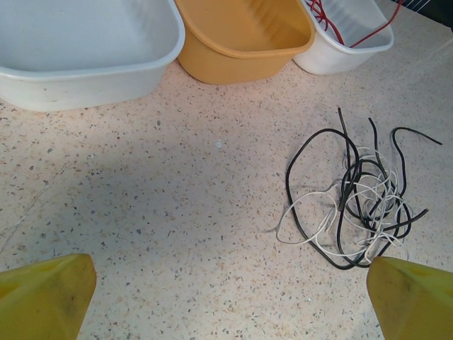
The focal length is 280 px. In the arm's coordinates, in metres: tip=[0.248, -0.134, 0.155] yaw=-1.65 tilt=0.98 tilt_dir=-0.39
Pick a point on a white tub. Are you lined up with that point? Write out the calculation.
White tub: pixel (73, 53)
Going straight down, the gripper lands at: (153, 284)
Gap right in the image ≈ -0.100 m
Gap up in the image ≈ 0.197 m
Image right, in the arm's axes = (cos(yaw), sin(yaw)) = (cos(-1.65), sin(-1.65)) = (-0.079, -0.997)
Image up, in the arm's axes = (-sin(yaw), cos(yaw)) = (0.997, -0.079)
Move = gap right × image right + gap up × image up = -0.100 × (-0.079, -0.997) + 0.197 × (0.997, -0.079) = (0.204, 0.084) m
New position = tip + move = (0.248, -0.134) + (0.204, 0.084) = (0.452, -0.050) m
Length of the move = √(0.204² + 0.084²) = 0.221 m
Lined up (within 0.02 m)? 0.221 ≥ 0.02, so no
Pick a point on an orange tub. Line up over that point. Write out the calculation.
Orange tub: pixel (241, 40)
Going straight down, the gripper lands at: (153, 284)
Gap right in the image ≈ 0.074 m
Gap up in the image ≈ 0.292 m
Image right, in the arm's axes = (cos(yaw), sin(yaw)) = (cos(-1.65), sin(-1.65)) = (-0.079, -0.997)
Image up, in the arm's axes = (-sin(yaw), cos(yaw)) = (0.997, -0.079)
Move = gap right × image right + gap up × image up = 0.074 × (-0.079, -0.997) + 0.292 × (0.997, -0.079) = (0.285, -0.097) m
New position = tip + move = (0.248, -0.134) + (0.285, -0.097) = (0.533, -0.231) m
Length of the move = √(0.285² + (-0.097)²) = 0.301 m
Lined up before moving (within 0.02 m)? 0.301 ≥ 0.02, so no
